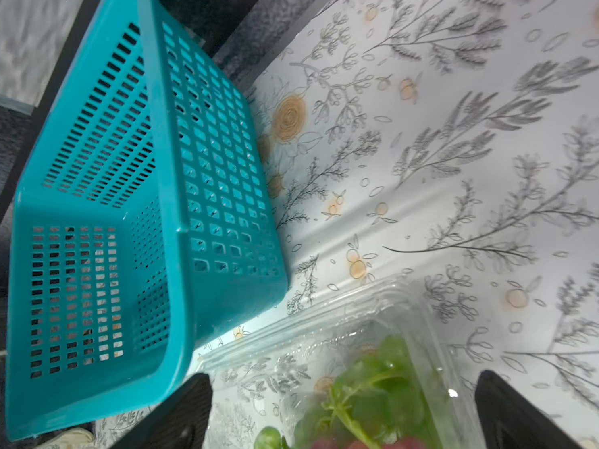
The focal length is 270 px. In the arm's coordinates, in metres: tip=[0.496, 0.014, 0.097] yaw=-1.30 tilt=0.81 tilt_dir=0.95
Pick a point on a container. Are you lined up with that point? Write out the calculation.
Container: at (354, 360)
Where the gripper would land if lowered vertically: (416, 340)
Offset right in the image ≈ -0.045 m
Offset up in the image ≈ -0.019 m
Image right, in the arm's axes = (cos(yaw), sin(yaw)) = (cos(-1.30), sin(-1.30)) = (0.267, -0.964)
Image up, in the arm's axes = (-sin(yaw), cos(yaw)) = (0.964, 0.267)
Move = offset right × image right + offset up × image up = -0.045 × (0.267, -0.964) + (-0.019) × (0.964, 0.267) = (-0.030, 0.038) m
Goal = tip + move = (0.496, 0.014) + (-0.030, 0.038) = (0.466, 0.052) m
Distance to move = √((-0.030)² + 0.038²) = 0.048 m
Lined up (within 0.02 m)? 0.048 ≥ 0.02, so no
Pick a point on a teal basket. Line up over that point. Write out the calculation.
Teal basket: at (146, 260)
Where the gripper would land if lowered vertically: (416, 340)
Offset right in the image ≈ -0.351 m
Offset up in the image ≈ 0.051 m
Image right, in the arm's axes = (cos(yaw), sin(yaw)) = (cos(-1.30), sin(-1.30)) = (0.267, -0.964)
Image up, in the arm's axes = (-sin(yaw), cos(yaw)) = (0.964, 0.267)
Move = offset right × image right + offset up × image up = -0.351 × (0.267, -0.964) + 0.051 × (0.964, 0.267) = (-0.045, 0.352) m
Goal = tip + move = (0.496, 0.014) + (-0.045, 0.352) = (0.451, 0.366) m
Distance to move = √((-0.045)² + 0.352²) = 0.355 m
Already lined up (within 0.02 m)? 0.355 ≥ 0.02, so no
